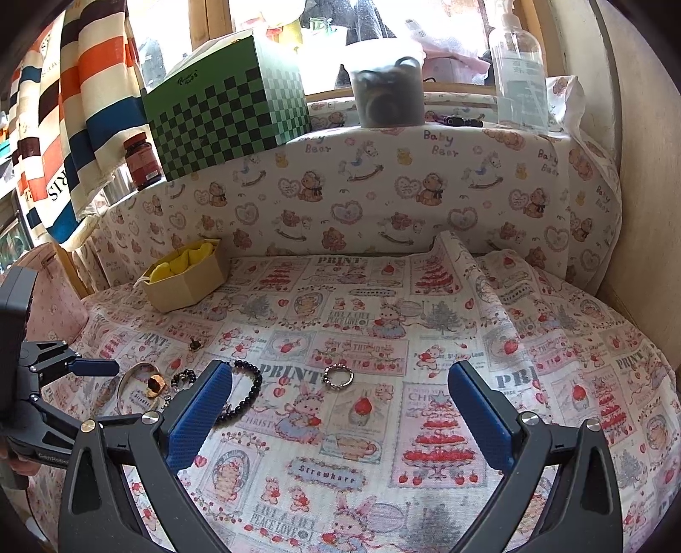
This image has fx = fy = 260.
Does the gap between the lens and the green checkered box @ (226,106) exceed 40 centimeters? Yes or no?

No

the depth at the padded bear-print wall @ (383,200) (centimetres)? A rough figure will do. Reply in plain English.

Roughly 27 centimeters.

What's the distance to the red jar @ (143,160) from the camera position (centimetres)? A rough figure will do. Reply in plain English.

I'd say 31 centimeters.

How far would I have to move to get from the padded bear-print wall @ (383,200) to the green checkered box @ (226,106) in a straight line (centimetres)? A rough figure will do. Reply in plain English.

Somewhere around 20 centimeters.

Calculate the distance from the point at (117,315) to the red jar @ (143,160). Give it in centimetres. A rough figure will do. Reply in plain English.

Best guess: 26 centimeters.

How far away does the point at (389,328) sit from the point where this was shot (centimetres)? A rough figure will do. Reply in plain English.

Somewhere near 21 centimeters.

